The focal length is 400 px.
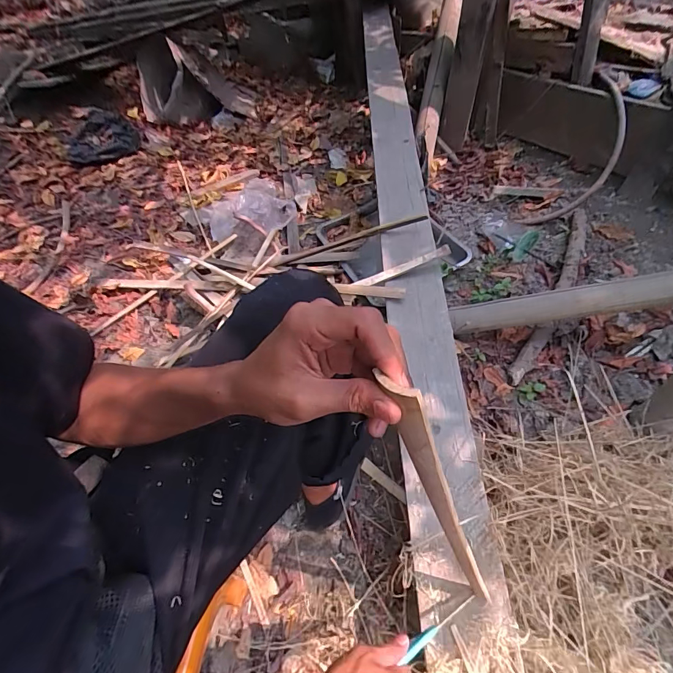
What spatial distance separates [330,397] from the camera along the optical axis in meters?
0.230

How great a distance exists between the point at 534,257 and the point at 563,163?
43.1 cm

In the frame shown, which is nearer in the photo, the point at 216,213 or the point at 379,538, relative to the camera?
the point at 379,538

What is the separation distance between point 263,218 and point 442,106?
0.796 metres

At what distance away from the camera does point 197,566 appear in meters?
0.355

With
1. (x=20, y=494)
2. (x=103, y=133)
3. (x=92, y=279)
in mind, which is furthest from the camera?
(x=103, y=133)

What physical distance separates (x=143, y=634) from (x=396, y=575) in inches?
13.41

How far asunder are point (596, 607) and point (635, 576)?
0.124 meters

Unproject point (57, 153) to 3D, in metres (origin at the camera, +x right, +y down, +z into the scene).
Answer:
(-1.162, -0.764, 1.681)

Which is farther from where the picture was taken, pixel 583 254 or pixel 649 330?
pixel 583 254

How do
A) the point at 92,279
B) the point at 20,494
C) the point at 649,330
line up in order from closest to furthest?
the point at 20,494 < the point at 649,330 < the point at 92,279

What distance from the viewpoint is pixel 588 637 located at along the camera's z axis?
1.705ft

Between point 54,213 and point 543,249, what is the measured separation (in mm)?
1587

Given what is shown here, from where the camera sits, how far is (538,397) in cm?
83.4

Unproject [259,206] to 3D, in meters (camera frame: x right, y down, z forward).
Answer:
(-0.244, -0.414, 1.283)

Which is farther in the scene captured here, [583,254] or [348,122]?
[348,122]

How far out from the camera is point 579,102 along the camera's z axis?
1.238 metres

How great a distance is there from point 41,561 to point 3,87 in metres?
2.252

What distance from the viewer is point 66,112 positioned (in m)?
1.846

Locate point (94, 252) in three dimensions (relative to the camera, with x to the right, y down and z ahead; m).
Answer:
(-0.748, -0.258, 1.247)

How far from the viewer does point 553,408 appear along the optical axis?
822 mm

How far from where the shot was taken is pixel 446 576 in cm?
51.1

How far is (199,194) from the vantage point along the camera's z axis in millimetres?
1483
